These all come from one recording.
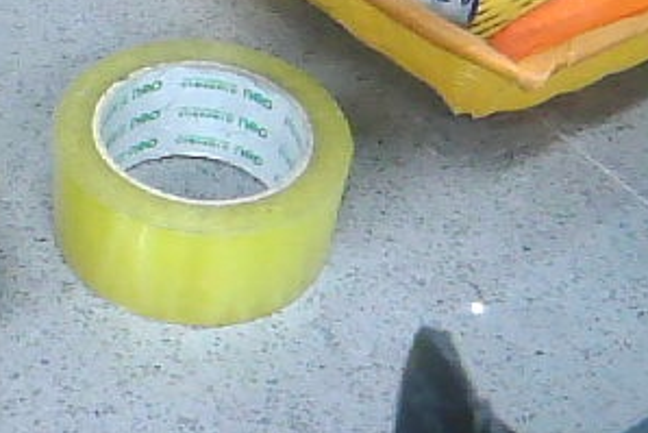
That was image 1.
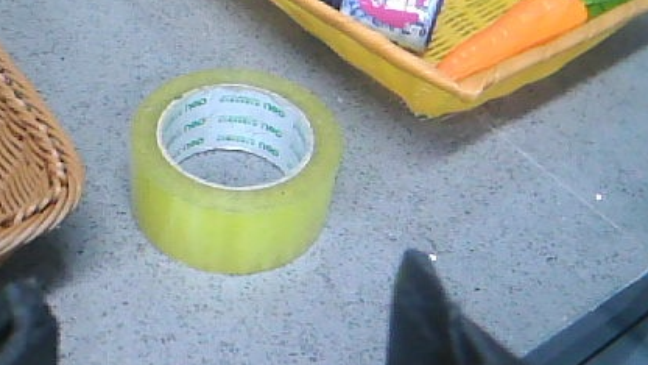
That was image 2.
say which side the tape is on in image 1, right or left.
Left.
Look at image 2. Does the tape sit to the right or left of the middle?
Left.
